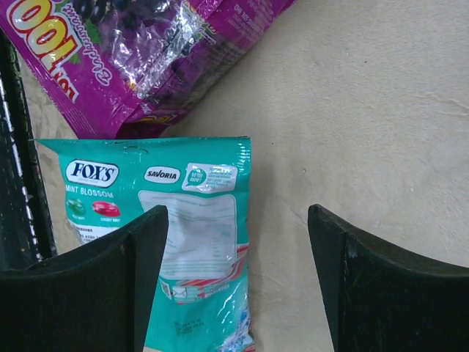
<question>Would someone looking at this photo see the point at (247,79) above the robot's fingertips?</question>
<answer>Yes</answer>
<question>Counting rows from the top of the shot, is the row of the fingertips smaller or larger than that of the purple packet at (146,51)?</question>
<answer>Larger</answer>
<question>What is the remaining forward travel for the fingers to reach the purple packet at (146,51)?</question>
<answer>5.2 centimeters</answer>
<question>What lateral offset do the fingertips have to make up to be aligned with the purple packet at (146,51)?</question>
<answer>Left: 4.3 centimeters</answer>
